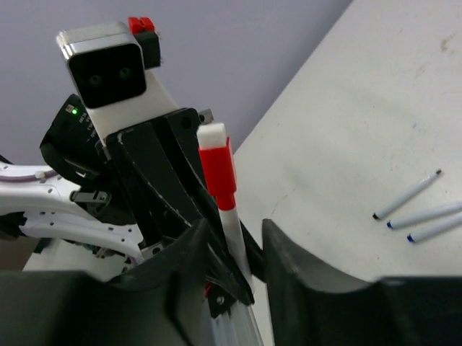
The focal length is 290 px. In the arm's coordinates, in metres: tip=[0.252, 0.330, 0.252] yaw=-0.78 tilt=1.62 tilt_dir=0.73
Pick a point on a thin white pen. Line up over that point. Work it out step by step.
Thin white pen: pixel (424, 183)
Spot straight below the gripper: (429, 312)
Gap right in the image ~ 0.053 m
Gap up in the image ~ 0.123 m
Image right, in the arm's axes = (cos(yaw), sin(yaw)) = (cos(-0.78), sin(-0.78)) = (0.711, -0.703)
Image up, in the arm's axes = (-sin(yaw), cos(yaw)) = (0.703, 0.711)
Move = gap right * image right + gap up * image up = 0.053 * (0.711, -0.703) + 0.123 * (0.703, 0.711) = (0.124, 0.050) m
New position = tip + move = (0.252, 0.330) + (0.124, 0.050) = (0.376, 0.380) m
Distance to move = sqrt(0.124**2 + 0.050**2) = 0.134 m
Already lined up (within 0.02 m)? 0.134 >= 0.02, so no
